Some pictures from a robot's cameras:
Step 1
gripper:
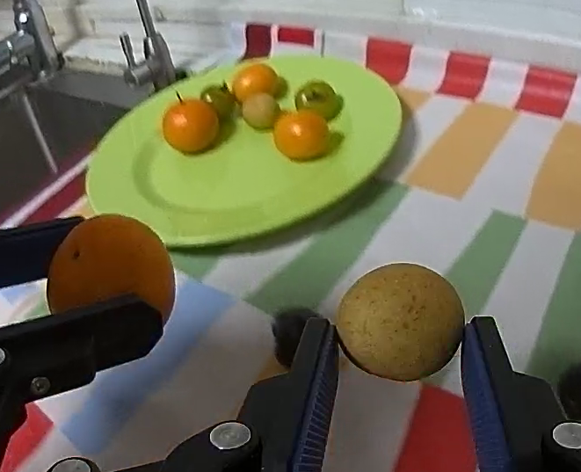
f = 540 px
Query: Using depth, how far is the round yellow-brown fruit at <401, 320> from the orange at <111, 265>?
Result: approximately 0.086 m
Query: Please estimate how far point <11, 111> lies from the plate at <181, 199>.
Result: approximately 0.405 m
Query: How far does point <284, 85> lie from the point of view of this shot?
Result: approximately 0.415 m
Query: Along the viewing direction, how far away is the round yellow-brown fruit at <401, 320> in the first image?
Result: approximately 0.111 m
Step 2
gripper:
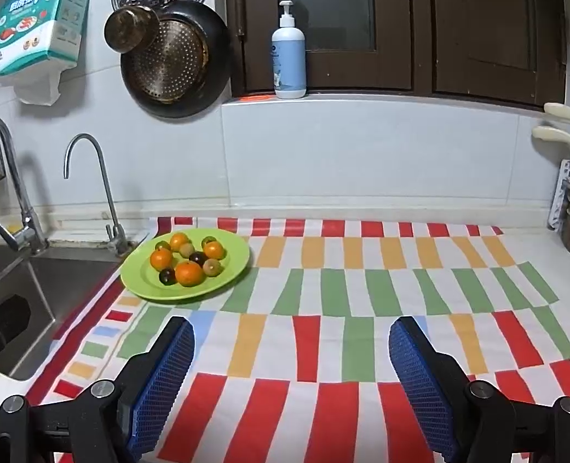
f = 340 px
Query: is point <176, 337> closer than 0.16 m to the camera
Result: yes
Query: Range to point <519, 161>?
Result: approximately 0.567 m
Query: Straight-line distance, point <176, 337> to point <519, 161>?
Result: approximately 0.722 m
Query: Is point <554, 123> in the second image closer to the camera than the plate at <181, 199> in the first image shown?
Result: no
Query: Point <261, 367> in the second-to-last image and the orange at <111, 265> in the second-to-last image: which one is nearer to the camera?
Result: the orange at <111, 265> in the second-to-last image
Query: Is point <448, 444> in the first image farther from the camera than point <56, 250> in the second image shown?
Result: no
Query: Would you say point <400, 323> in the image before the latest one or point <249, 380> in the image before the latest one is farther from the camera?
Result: point <249, 380> in the image before the latest one
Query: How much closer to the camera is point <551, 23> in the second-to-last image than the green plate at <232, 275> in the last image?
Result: 0.157 m
